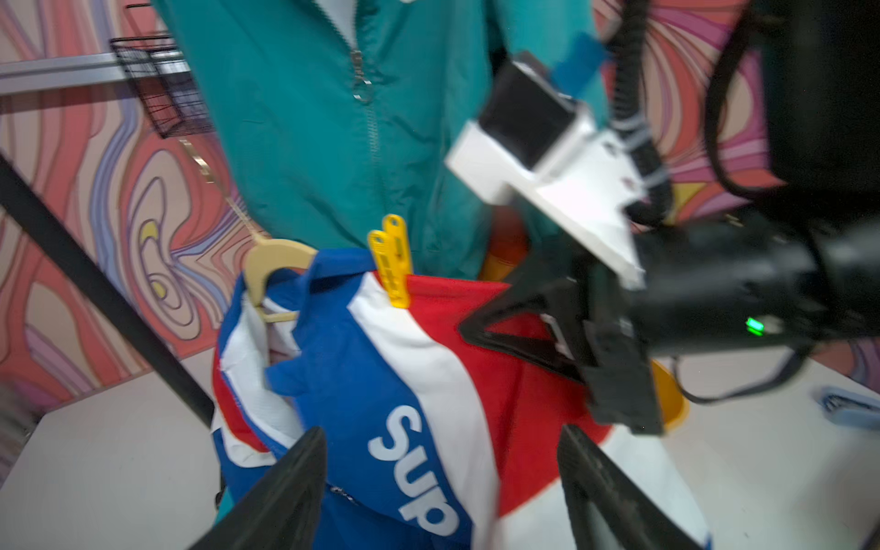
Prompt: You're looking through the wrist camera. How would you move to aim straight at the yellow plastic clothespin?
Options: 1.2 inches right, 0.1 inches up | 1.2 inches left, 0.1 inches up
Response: 1.2 inches left, 0.1 inches up

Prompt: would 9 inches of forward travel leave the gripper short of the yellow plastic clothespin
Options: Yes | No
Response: No

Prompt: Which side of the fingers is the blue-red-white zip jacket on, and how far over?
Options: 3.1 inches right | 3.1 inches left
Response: 3.1 inches left

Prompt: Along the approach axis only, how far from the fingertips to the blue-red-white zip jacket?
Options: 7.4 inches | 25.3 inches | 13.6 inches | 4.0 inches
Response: 4.0 inches

